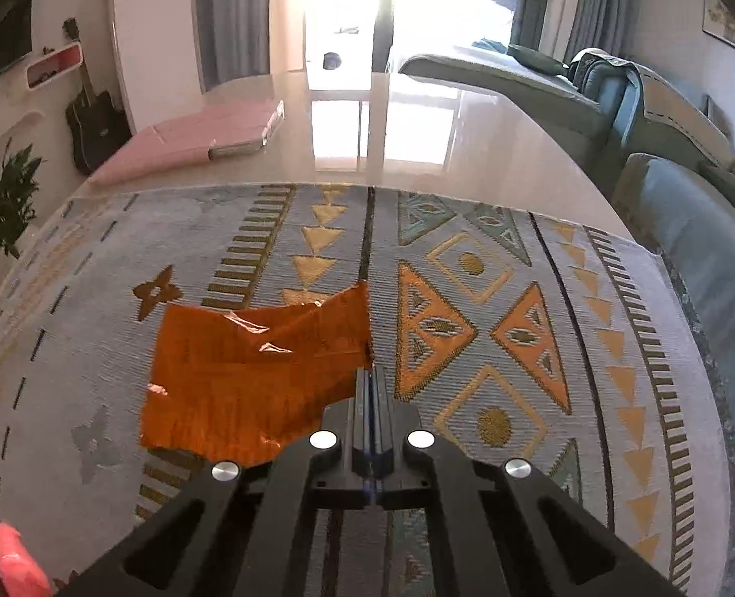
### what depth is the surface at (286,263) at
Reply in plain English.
Its depth is about 179 mm.

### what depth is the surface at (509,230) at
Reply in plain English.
Its depth is about 212 mm.

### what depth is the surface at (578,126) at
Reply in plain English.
Its depth is about 737 mm.

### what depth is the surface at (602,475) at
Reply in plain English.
Its depth is about 101 mm.

